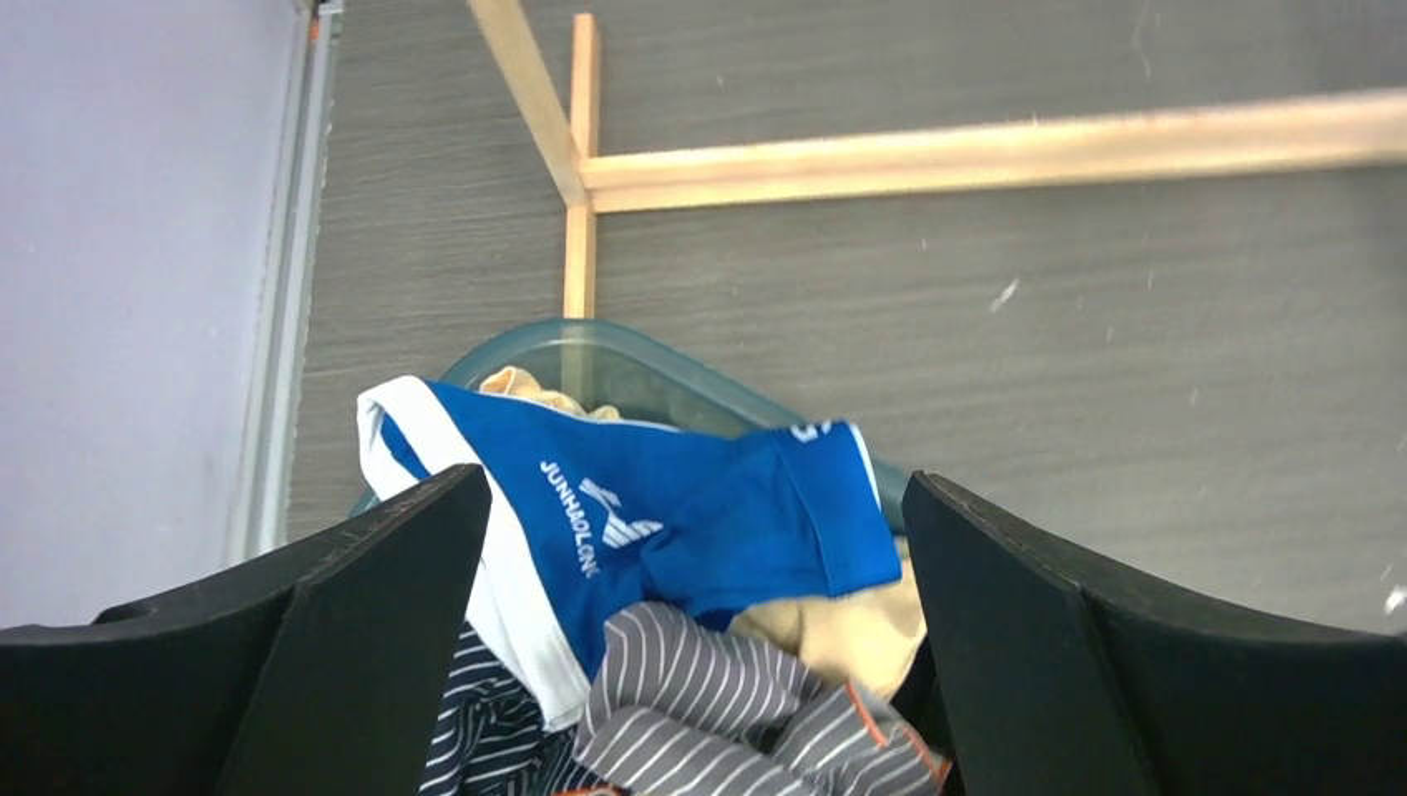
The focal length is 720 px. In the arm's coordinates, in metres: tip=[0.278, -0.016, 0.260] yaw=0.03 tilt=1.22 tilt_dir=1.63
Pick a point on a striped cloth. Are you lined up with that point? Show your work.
Striped cloth: at (715, 720)
Spot straight below the gripper: (721, 561)
Offset right in the image ~ -0.003 m
Offset up in the image ~ -0.053 m
Image right, in the arm's axes = (cos(yaw), sin(yaw)) = (cos(0.03), sin(0.03)) = (1.000, 0.030)
Image up, in the arm's axes = (-sin(yaw), cos(yaw)) = (-0.030, 1.000)
Move = offset right * image right + offset up * image up = -0.003 * (1.000, 0.030) + (-0.053) * (-0.030, 1.000) = (-0.001, -0.053) m
Goal = tip + move = (0.278, -0.016) + (-0.001, -0.053) = (0.277, -0.069) m
Length of the move = sqrt((-0.001)**2 + (-0.053)**2) = 0.053 m
Lined up (within 0.02 m)? 0.053 >= 0.02, so no
